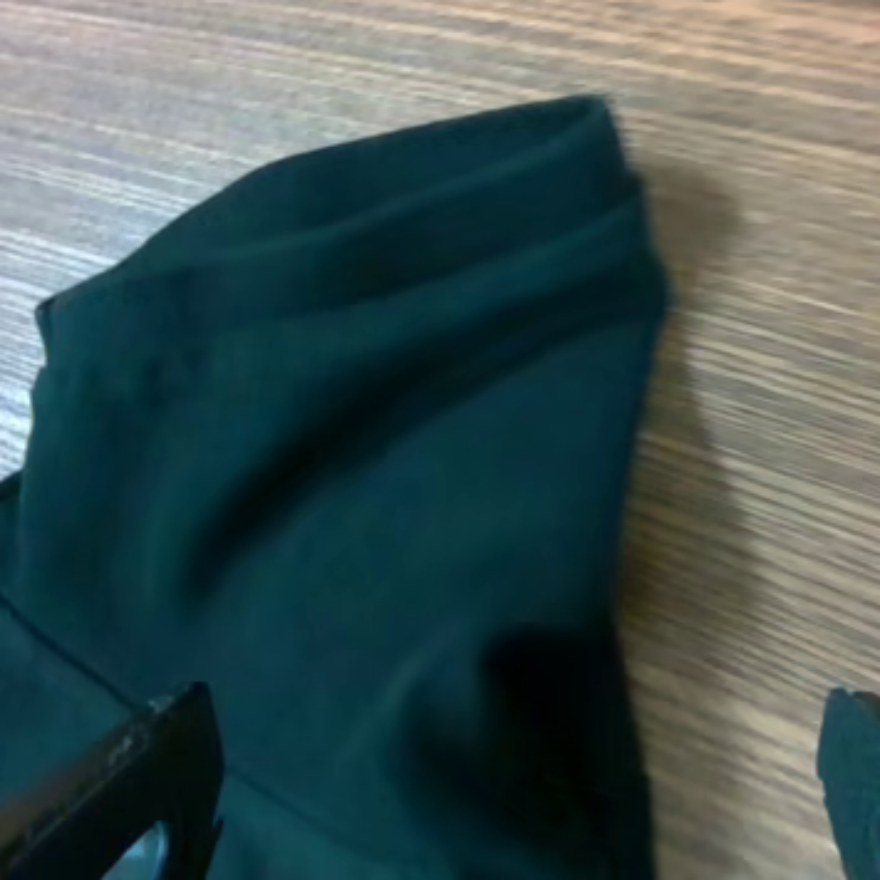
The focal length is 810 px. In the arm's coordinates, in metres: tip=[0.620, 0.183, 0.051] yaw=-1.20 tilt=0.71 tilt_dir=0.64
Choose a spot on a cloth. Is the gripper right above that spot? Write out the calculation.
Cloth: pixel (301, 521)
Spot straight below the gripper: (603, 695)
Error right in the picture ≈ -0.061 m
Error up in the picture ≈ 0.032 m
Picture right, in the arm's axes = (cos(yaw), sin(yaw)) = (cos(-1.20), sin(-1.20)) = (0.362, -0.932)
Picture up, in the arm's axes = (-sin(yaw), cos(yaw)) = (0.932, 0.362)
Move = error right * picture right + error up * picture up = -0.061 * (0.362, -0.932) + 0.032 * (0.932, 0.362) = (0.008, 0.068) m
New position = tip + move = (0.620, 0.183) + (0.008, 0.068) = (0.628, 0.251) m
Distance to move = sqrt(0.008^2 + 0.068^2) = 0.068 m
Lined up (within 0.02 m)? 0.068 >= 0.02, so no
